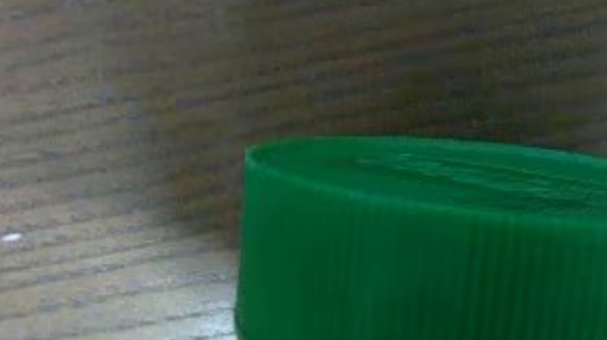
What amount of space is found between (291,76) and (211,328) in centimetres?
4.9

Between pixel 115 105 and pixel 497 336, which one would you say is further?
pixel 115 105

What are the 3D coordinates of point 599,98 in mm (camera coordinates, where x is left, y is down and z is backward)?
(-52, -13, -119)

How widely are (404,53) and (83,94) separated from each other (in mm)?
56

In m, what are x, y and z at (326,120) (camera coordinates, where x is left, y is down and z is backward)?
(-0.005, -0.009, -0.128)

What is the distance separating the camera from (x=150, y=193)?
0.445 feet

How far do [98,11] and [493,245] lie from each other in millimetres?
92

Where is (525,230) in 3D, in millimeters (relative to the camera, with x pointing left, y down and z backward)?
(-21, 5, -63)

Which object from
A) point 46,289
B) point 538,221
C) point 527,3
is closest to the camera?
point 538,221

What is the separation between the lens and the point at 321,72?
0.127 metres

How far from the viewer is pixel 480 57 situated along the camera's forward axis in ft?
0.399

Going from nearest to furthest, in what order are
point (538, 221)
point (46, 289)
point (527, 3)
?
1. point (538, 221)
2. point (527, 3)
3. point (46, 289)

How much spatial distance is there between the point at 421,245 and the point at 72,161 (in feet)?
0.289

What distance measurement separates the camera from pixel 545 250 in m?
0.063

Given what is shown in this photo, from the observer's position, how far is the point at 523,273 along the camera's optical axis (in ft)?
0.206

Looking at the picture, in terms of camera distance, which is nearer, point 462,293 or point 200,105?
point 462,293

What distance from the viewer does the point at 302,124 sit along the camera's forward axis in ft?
0.422

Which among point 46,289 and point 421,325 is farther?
point 46,289

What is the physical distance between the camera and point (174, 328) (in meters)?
0.139

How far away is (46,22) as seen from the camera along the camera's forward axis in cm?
13.4

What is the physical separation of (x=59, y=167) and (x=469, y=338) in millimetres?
95

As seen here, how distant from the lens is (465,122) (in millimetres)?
124

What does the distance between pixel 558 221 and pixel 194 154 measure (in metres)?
0.082
